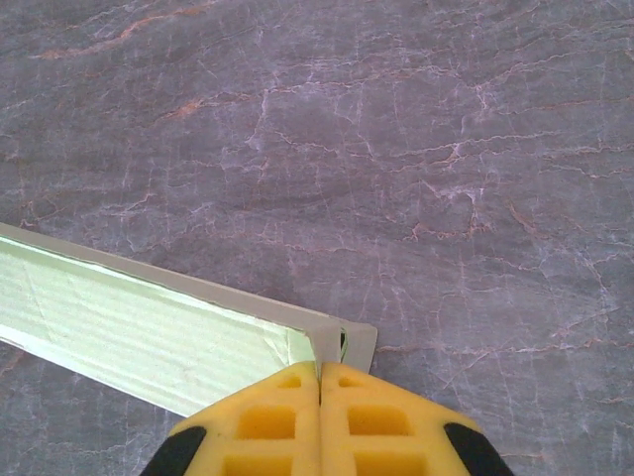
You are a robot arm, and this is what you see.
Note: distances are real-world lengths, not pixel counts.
How much is the distance from pixel x=591, y=197 to pixel x=254, y=215? Answer: 7.8 inches.
In this image, which is closer: pixel x=580, y=308 or pixel x=476, y=173? Answer: Pixel x=580, y=308.
Depth of pixel x=456, y=85 from the viewer? Answer: 9.9 inches.
What's the depth of pixel x=459, y=279 in this frame? Answer: 8.4 inches.
Give me the range from the camera to pixel x=462, y=176. Answer: 9.1 inches.
What distance separates pixel x=591, y=197 from the camera? Answer: 8.4 inches.
Estimate the distance from the camera to pixel x=254, y=215. Answer: 9.9 inches.
